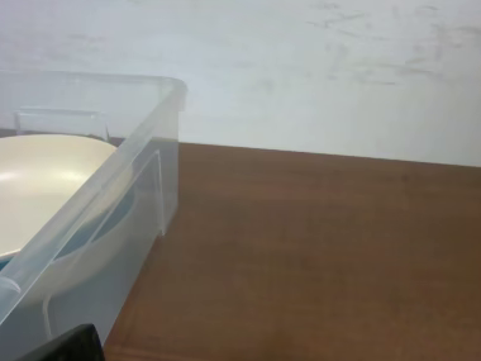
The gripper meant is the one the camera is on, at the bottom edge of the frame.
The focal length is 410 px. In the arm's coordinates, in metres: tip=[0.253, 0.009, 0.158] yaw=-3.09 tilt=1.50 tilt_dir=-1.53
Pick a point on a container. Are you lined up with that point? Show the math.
Container: pixel (57, 290)
Where the gripper would land if lowered vertically: below the picture
Gap right in the picture ≈ -0.121 m
Gap up in the picture ≈ 0.095 m
Picture right, in the arm's axes = (cos(yaw), sin(yaw)) = (cos(-3.09), sin(-3.09)) = (-0.999, -0.052)
Picture up, in the arm's axes = (-sin(yaw), cos(yaw)) = (0.052, -0.999)
Move = gap right * picture right + gap up * picture up = -0.121 * (-0.999, -0.052) + 0.095 * (0.052, -0.999) = (0.126, -0.089) m
Target = tip + move = (0.253, 0.009) + (0.126, -0.089) = (0.379, -0.080) m
Distance to move = sqrt(0.126^2 + (-0.089)^2) = 0.154 m
Lined up (within 0.02 m)? 0.154 >= 0.02, so no
